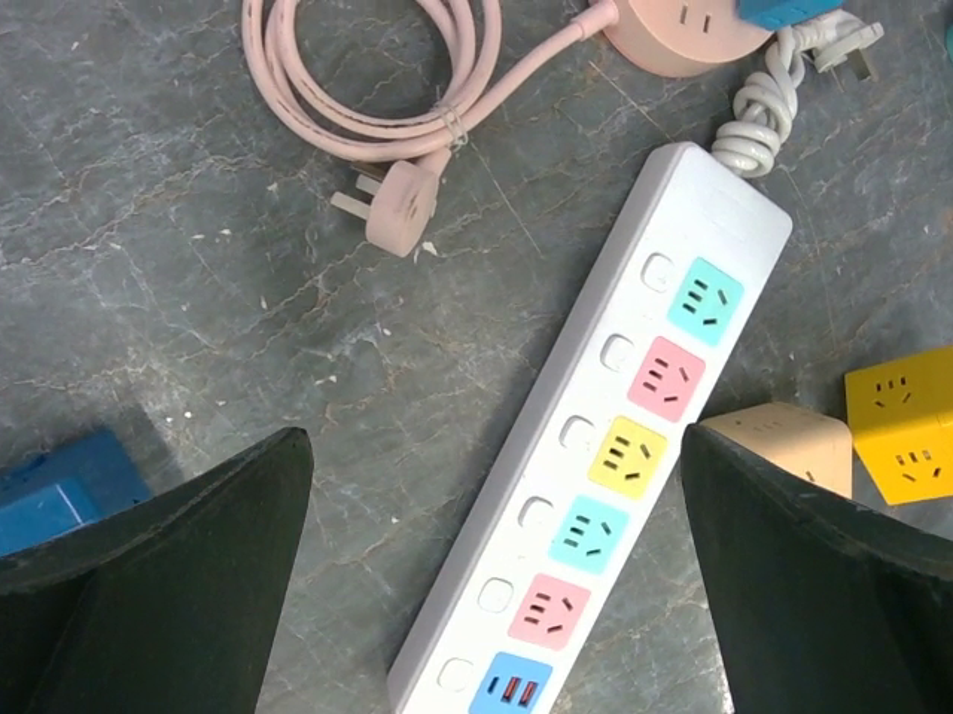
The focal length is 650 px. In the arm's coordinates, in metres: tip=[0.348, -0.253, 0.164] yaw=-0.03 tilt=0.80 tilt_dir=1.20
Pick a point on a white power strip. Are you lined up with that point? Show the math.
White power strip: at (605, 432)
Where the gripper would land if it went straight down: (382, 356)
Offset right in the picture ~ 0.098 m
Offset up in the picture ~ -0.036 m
Picture right, in the arm's axes = (cos(yaw), sin(yaw)) = (cos(-0.03), sin(-0.03)) = (1.000, -0.030)
Picture up, in the arm's axes = (-sin(yaw), cos(yaw)) = (0.030, 1.000)
Move = offset right * picture right + offset up * picture up = 0.098 * (1.000, -0.030) + (-0.036) * (0.030, 1.000) = (0.097, -0.039) m
New position = tip + move = (0.348, -0.253) + (0.097, -0.039) = (0.445, -0.292) m
Length of the move = sqrt(0.097**2 + (-0.039)**2) = 0.105 m
Lined up (within 0.02 m)? 0.105 >= 0.02, so no
